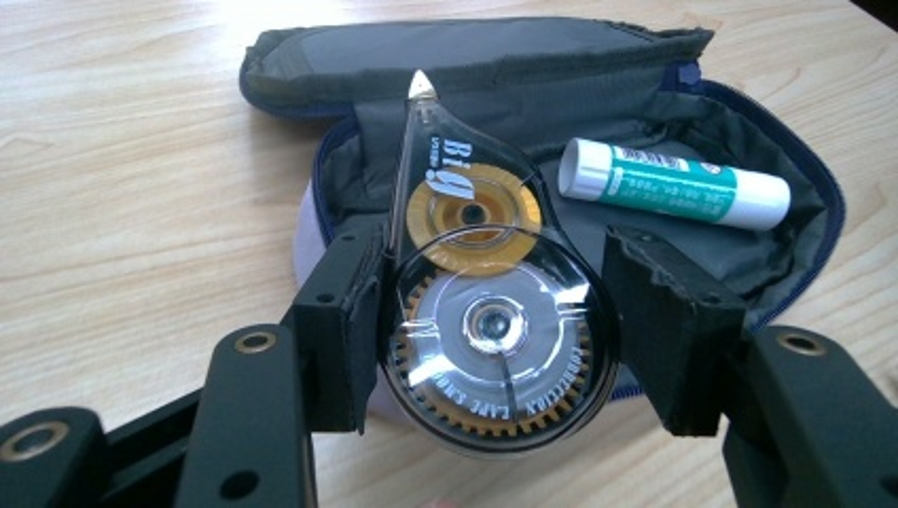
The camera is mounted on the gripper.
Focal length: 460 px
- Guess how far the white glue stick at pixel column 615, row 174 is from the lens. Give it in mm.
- It's roughly 189 mm from the lens.
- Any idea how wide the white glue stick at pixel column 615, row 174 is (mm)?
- Around 23 mm, I'd say.
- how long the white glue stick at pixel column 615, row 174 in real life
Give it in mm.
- Best guess, 99 mm.
